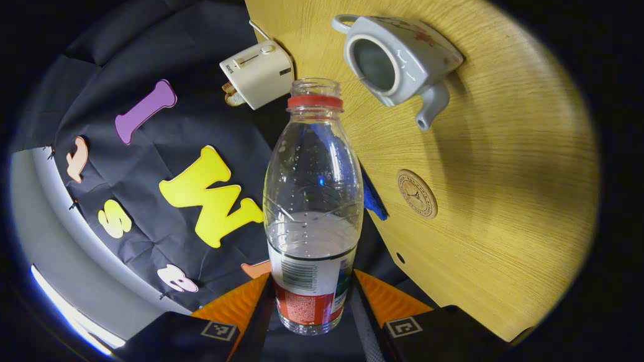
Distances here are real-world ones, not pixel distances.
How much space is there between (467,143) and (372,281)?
0.530 feet

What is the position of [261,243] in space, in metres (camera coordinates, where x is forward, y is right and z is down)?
(0.690, -0.227, 0.265)

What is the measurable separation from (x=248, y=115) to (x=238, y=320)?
68.1 centimetres

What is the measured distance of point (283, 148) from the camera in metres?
0.098

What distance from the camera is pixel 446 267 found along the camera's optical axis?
322mm

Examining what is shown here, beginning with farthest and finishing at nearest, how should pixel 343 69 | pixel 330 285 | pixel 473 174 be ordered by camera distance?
pixel 343 69
pixel 473 174
pixel 330 285

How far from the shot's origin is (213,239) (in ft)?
2.189

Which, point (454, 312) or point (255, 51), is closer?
point (454, 312)

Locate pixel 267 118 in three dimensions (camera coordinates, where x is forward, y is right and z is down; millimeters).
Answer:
(629, -181, -242)

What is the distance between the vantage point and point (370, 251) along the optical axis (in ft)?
2.390

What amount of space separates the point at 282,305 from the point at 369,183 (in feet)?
1.386

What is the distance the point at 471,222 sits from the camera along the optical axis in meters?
0.197

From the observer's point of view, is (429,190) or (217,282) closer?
(429,190)

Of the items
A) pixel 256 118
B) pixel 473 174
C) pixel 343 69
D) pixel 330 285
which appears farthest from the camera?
pixel 256 118

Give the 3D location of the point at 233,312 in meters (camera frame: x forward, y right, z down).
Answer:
(0.075, -0.046, 0.078)

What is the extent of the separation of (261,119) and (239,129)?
8.5 centimetres

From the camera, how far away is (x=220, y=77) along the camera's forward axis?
0.579m

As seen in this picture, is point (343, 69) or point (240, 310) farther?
point (343, 69)

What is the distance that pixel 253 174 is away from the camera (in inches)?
25.66

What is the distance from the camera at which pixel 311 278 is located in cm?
9.8

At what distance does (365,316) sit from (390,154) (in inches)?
11.45

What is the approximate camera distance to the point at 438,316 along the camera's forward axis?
61 millimetres

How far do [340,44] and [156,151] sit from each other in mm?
775
